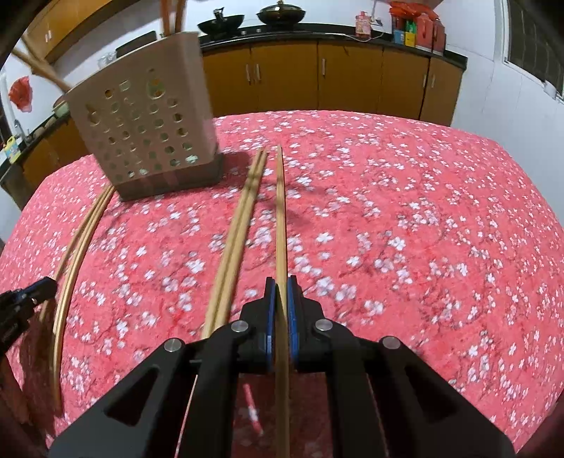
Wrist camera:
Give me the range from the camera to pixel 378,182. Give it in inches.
7.4 in
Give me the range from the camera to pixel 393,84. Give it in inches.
41.1 in
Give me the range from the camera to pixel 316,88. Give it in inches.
43.4 in
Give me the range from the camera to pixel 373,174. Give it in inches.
7.8 in
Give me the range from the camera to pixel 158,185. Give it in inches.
7.5 in
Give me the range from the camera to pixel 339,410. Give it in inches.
1.6 in
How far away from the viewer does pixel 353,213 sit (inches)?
6.5 in
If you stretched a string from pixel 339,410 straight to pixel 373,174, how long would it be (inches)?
7.9 in
